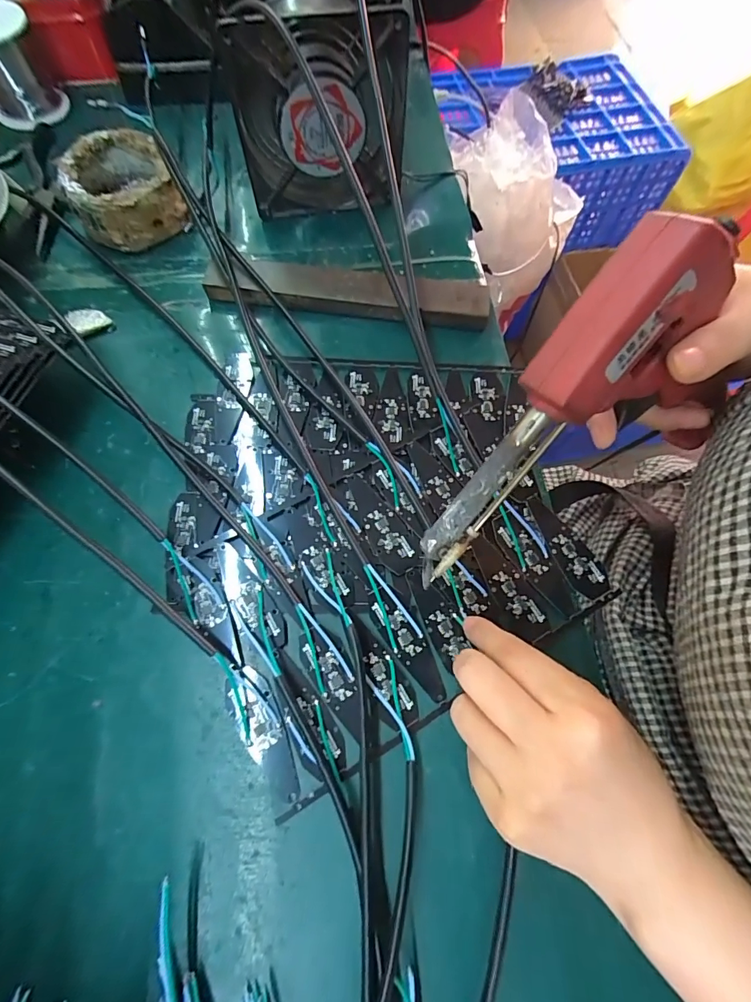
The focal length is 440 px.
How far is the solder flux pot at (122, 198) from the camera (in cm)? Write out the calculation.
Opposite edges: (90, 132), (149, 249)
Physical size: about 10.2 cm
Size in pixels = sqrt((149 - 90)^2 + (249 - 132)^2) = 131 px
Depth = focal length * physical size / size in pixels = 440 * 10.2 / 131 = 34.3 cm
